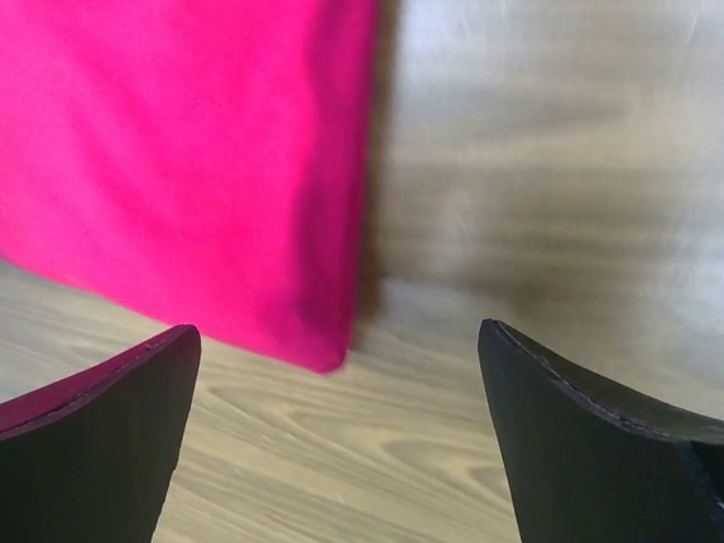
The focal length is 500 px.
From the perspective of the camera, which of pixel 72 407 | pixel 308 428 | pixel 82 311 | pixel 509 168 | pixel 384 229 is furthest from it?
pixel 82 311

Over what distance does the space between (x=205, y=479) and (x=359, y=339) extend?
0.147 m

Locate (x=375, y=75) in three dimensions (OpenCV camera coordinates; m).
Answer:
(0.004, -0.058, 0.147)

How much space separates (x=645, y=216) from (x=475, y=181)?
4.5cm

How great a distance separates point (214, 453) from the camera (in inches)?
10.10

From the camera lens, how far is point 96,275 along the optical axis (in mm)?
213

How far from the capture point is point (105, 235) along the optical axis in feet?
0.662

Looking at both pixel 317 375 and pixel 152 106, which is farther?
pixel 317 375

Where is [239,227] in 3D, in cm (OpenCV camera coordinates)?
(-4.3, -1.5, 17.5)

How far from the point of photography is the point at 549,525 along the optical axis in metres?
0.097

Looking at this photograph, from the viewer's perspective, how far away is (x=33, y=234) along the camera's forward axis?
0.738 feet

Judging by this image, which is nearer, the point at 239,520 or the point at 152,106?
the point at 152,106

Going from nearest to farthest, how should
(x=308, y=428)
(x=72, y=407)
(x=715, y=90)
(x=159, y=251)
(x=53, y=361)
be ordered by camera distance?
(x=72, y=407) → (x=715, y=90) → (x=159, y=251) → (x=308, y=428) → (x=53, y=361)

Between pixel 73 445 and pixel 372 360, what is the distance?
11.9cm

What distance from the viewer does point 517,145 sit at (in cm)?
13.8

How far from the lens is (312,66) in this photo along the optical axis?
14.2 centimetres

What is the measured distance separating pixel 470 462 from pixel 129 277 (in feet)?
0.505

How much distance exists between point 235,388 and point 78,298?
0.333ft

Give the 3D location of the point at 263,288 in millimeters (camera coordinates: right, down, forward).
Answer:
(-35, 6, 178)

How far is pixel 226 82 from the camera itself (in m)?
0.156

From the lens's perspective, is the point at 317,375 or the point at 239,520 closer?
the point at 317,375

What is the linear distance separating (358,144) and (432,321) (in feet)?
0.210

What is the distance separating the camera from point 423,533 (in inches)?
8.38
